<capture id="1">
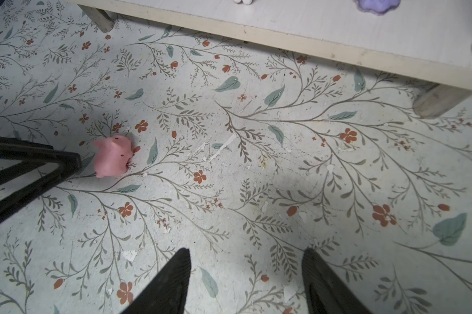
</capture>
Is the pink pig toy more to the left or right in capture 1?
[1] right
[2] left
[2]
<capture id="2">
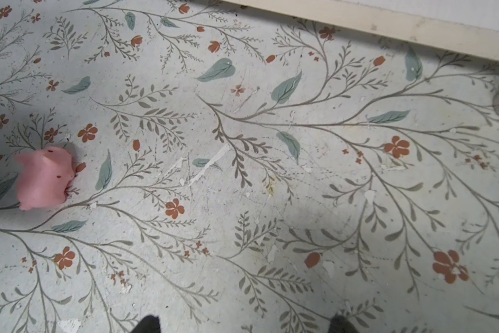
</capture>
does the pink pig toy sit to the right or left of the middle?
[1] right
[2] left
[2]
